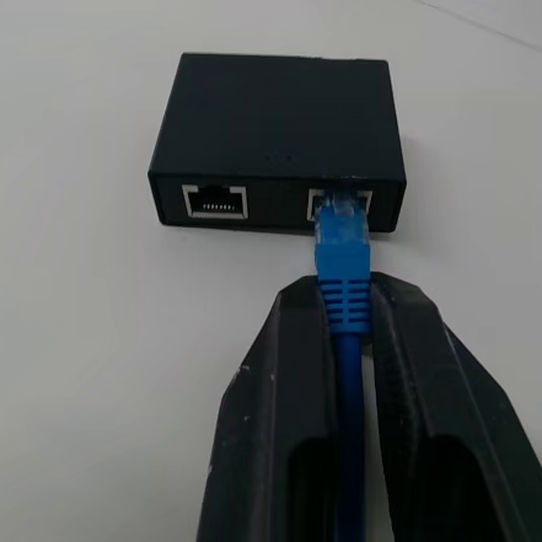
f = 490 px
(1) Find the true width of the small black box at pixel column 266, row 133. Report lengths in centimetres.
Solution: ~5.5 centimetres.
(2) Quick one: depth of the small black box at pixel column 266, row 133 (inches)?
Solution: ~4.3 inches.
